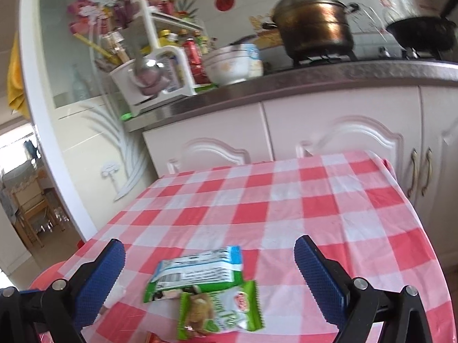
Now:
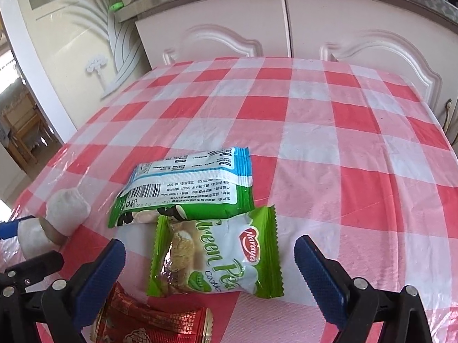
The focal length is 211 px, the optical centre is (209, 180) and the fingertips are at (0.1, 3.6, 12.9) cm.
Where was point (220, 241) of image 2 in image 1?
[223, 301]
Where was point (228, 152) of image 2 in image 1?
[226, 250]
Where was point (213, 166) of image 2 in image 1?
[216, 259]
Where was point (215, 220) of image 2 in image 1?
[219, 290]
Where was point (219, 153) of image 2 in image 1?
[220, 251]
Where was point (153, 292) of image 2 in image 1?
[181, 337]
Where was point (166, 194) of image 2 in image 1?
[185, 279]
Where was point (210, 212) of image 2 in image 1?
[216, 287]
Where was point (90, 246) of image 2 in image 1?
[128, 315]
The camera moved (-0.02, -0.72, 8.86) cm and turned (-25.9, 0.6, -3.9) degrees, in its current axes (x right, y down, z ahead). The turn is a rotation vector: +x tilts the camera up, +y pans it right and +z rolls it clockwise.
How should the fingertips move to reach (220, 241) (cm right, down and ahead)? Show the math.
Match in image 1: (223, 301)
Lens distortion: too large to triangulate
Depth by eye: about 11.5 cm
Right of the camera: about 0.6 cm
Down from the camera: about 3.5 cm
From the fingertips = (right, down, depth) - fingertips = (0.6, 3.5, 11.5) - (0.1, 3.6, 12.9) = (0.5, -0.1, -1.4) cm
Would closing now pinch that exact spot? yes
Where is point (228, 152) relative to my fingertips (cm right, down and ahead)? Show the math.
Match in image 1: (226, 250)
Lens distortion: small
Corrected for the turn = (226, 250) rotated by (25.9, -0.6, 3.9) degrees = (222, 153)
Parallax in x = 222 - 228 = -6 px, too small to triangulate
Depth by eye: about 17.3 cm
Right of the camera = (x - centre x) * depth / focal length = (228 - 209) * 17.3 / 211 = 1.6 cm
Down from the camera = (y - centre y) * depth / focal length = (152 - 180) * 17.3 / 211 = -2.3 cm
From the fingertips = (right, down, depth) - fingertips = (1.6, -2.3, 17.3) - (0.1, 3.6, 12.9) = (1.5, -5.9, 4.4) cm
Would closing now pinch that exact spot? no
